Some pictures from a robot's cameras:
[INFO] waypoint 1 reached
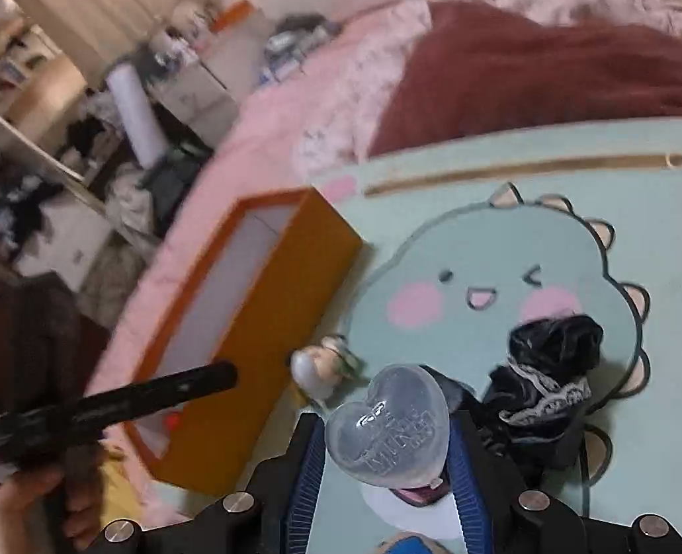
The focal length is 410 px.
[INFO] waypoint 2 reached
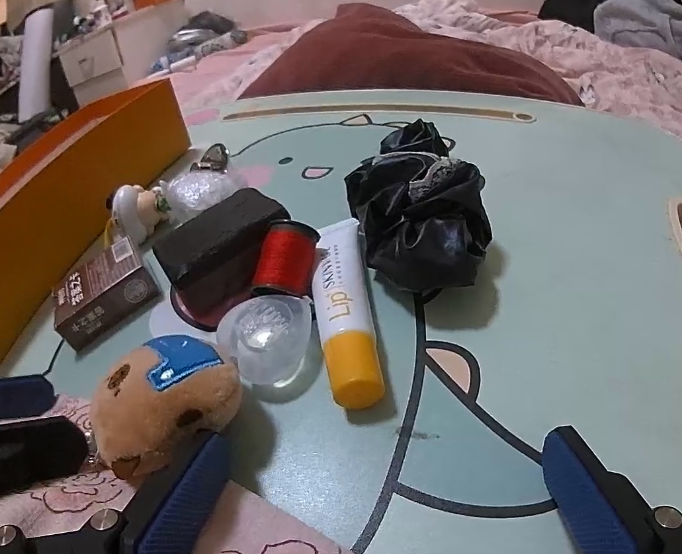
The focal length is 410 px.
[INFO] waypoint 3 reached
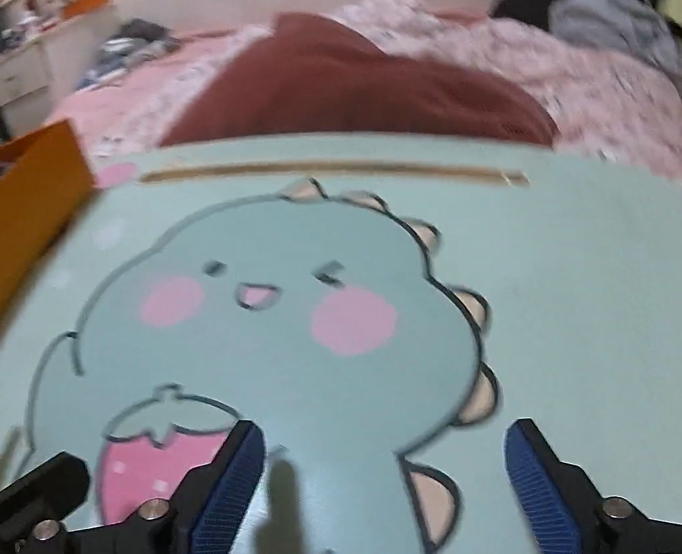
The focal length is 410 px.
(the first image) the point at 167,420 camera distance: 13 in
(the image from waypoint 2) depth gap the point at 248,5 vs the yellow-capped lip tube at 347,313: 46 in
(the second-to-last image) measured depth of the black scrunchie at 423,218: 6 in
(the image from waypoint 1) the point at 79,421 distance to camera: 7 in
